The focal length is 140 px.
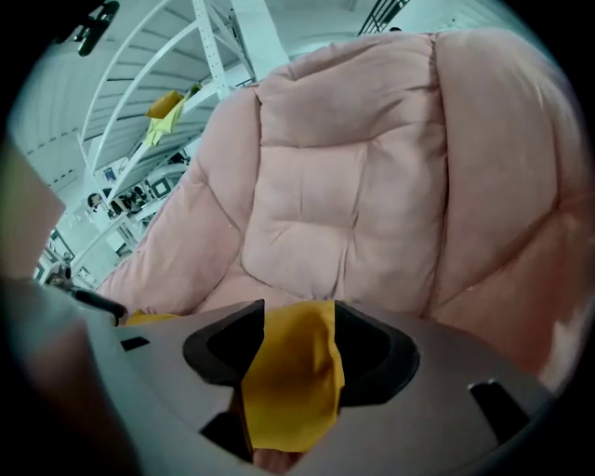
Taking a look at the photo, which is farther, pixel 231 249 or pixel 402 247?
pixel 231 249

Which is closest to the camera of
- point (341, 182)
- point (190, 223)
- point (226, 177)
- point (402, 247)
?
point (402, 247)

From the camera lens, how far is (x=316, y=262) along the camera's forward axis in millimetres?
219

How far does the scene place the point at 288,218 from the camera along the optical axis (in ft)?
0.866

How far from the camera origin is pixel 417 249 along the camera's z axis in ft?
0.414

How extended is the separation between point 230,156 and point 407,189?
32.5 centimetres

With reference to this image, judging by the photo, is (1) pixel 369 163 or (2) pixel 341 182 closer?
(1) pixel 369 163

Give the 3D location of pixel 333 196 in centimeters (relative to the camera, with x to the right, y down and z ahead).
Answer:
(5.2, -5.7, 20.6)

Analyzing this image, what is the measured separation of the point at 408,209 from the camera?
0.132 metres

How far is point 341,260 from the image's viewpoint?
0.650 ft

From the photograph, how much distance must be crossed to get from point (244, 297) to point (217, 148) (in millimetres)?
325

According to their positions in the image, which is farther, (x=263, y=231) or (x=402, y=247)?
(x=263, y=231)

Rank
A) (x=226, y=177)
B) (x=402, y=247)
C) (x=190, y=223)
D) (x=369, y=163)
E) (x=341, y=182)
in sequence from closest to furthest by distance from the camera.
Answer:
1. (x=402, y=247)
2. (x=369, y=163)
3. (x=341, y=182)
4. (x=190, y=223)
5. (x=226, y=177)

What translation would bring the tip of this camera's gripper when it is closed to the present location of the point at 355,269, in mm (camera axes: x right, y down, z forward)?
(82, -6, 71)

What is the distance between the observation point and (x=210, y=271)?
0.851 feet

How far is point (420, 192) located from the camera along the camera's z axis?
0.122m

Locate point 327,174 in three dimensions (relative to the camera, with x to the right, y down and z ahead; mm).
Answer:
(45, -94, 210)

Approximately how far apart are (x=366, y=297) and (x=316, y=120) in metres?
0.276

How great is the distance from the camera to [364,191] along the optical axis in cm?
17.4

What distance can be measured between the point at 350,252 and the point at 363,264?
0.029 m

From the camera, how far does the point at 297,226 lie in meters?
0.259

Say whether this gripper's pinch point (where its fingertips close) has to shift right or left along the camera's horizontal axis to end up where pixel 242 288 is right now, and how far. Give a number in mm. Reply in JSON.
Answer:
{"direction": "left", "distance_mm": 113}

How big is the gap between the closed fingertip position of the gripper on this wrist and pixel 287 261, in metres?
0.142

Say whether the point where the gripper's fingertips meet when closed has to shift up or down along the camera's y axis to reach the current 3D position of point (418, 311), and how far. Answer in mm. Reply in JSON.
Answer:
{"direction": "down", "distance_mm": 36}

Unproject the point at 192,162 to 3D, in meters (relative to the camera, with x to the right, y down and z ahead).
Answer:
(-0.244, -0.164, 0.256)

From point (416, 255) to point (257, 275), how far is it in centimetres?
27.3

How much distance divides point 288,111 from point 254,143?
0.112 metres
